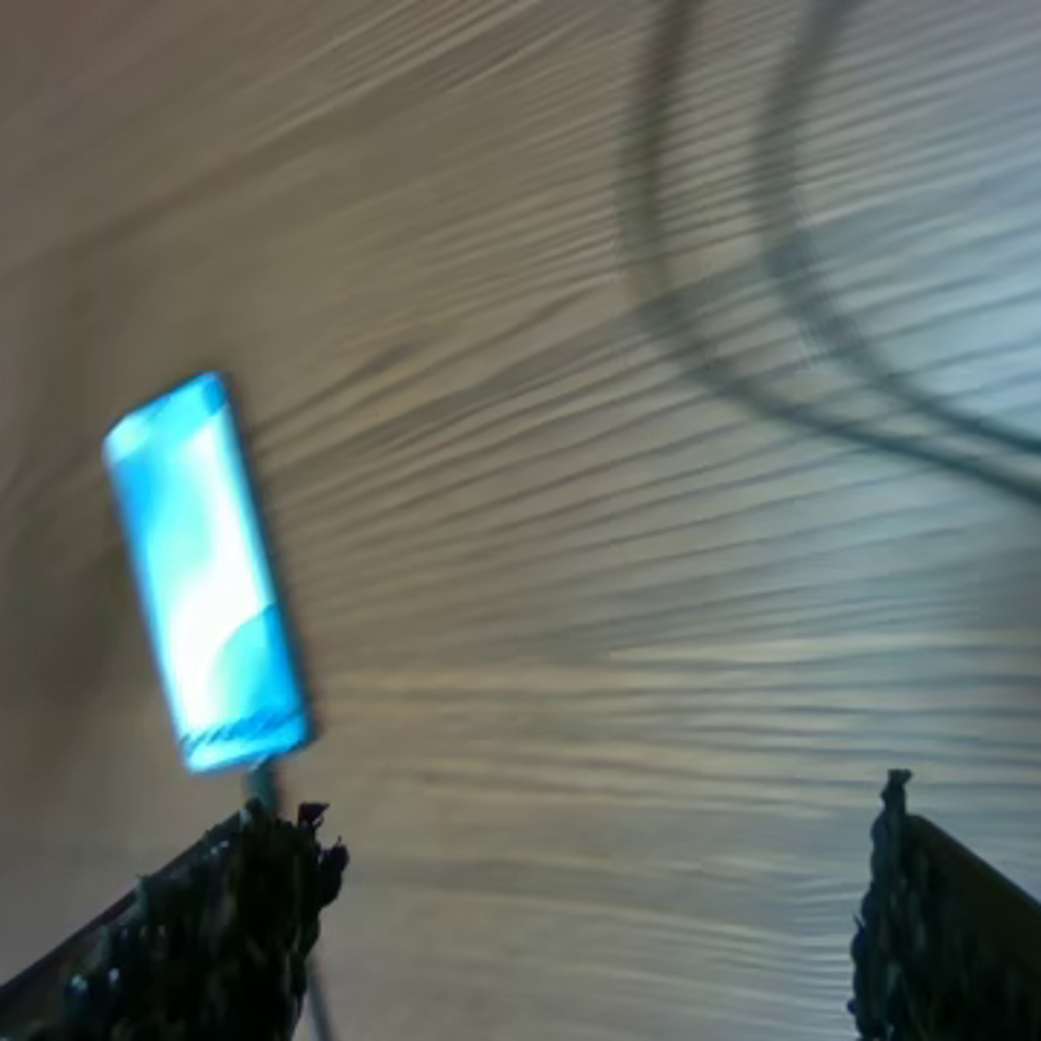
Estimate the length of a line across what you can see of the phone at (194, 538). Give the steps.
Actual size ~ 15.5 cm
Opposite edges: (159, 399), (251, 761)
Size in pixels = sqrt((251 - 159)**2 + (761 - 399)**2) = 374 px
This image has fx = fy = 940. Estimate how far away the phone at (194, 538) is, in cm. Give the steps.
Distance = focal length * actual size / size in pixels = 940 * 15.5 / 374 = 39.0 cm
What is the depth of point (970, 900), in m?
0.07
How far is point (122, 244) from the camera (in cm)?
41.0
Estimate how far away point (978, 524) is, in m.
0.26
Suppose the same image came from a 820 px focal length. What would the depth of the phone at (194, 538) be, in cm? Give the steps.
Distance = focal length * actual size / size in pixels = 820 * 15.5 / 374 = 34.0 cm
